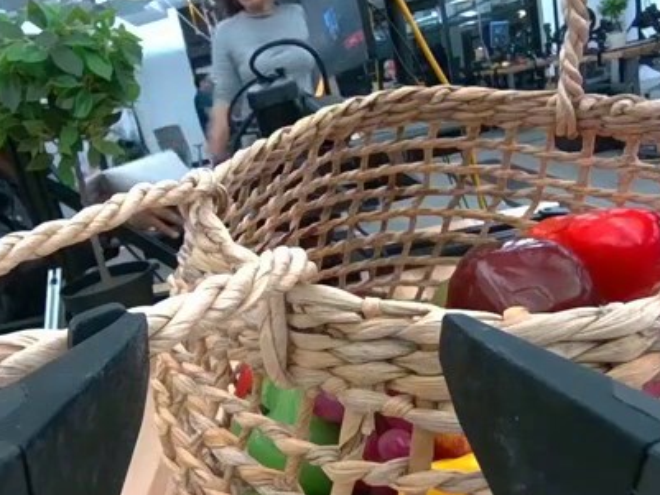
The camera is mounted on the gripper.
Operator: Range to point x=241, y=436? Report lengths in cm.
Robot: 20
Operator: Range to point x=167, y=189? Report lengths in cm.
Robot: 22
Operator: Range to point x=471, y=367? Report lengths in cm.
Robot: 10
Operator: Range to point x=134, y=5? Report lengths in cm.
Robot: 419
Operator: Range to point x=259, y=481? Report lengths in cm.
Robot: 19
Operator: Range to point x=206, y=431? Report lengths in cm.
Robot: 21
